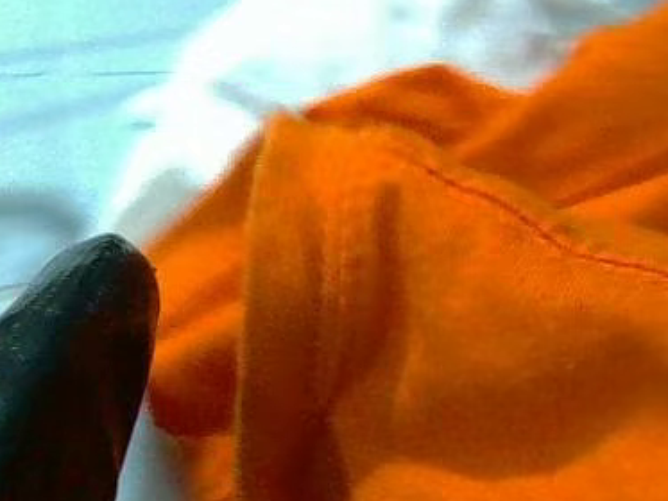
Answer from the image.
**the depth at the point at column 466, row 99 in cm? Number only.**
14.4

**What's the camera's distance to the point at column 550, row 492 in cm? Number only.**
7.7

**I need the actual distance from the point at column 550, row 492 to the point at column 643, row 269, not the on-screen one. (Unit: cm) Number only.**
2.6

**Give the depth of the point at column 400, row 181 relative to the camera. (Unit: cm) Number only.**
9.0

**Find the distance between the point at column 326, row 197 and the camera. (Unit: cm) Number only.**
9.0

**Say the depth of the point at column 276, row 424. (Unit: cm) Number only.**
8.8

**At what distance from the camera does the point at column 604, row 324 appear in cm? Number only.**
7.7

